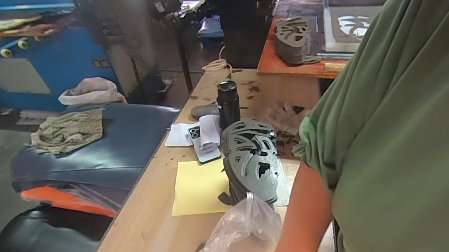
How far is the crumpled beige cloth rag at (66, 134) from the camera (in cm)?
129.9
